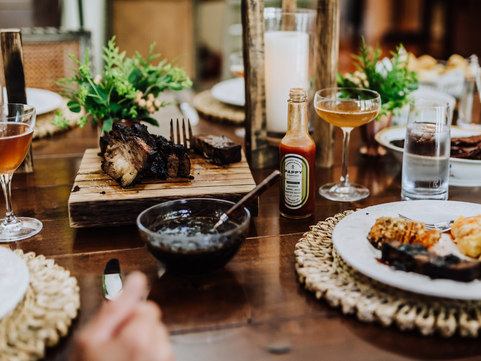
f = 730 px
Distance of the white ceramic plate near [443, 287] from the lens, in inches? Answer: ~28.3in
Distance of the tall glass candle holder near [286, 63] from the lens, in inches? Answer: ~47.4in
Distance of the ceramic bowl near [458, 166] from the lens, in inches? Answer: ~42.9in
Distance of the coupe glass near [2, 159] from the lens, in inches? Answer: ~35.0in
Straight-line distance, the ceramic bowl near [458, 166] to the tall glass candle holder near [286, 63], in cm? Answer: ~32.7cm
